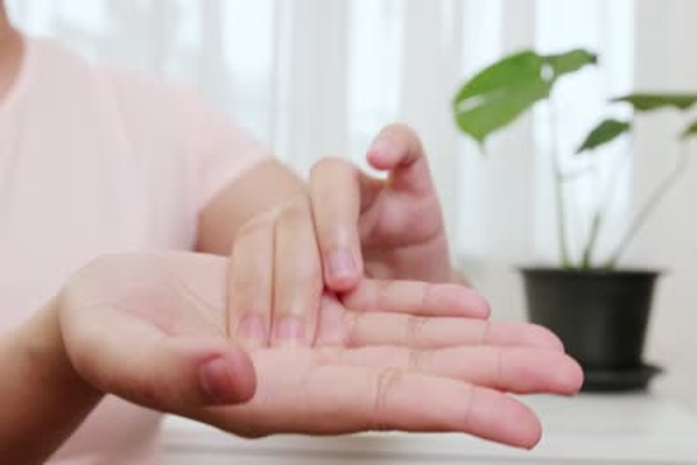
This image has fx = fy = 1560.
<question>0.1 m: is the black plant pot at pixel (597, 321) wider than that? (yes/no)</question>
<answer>yes</answer>
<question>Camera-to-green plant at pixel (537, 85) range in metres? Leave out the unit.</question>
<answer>1.36</answer>
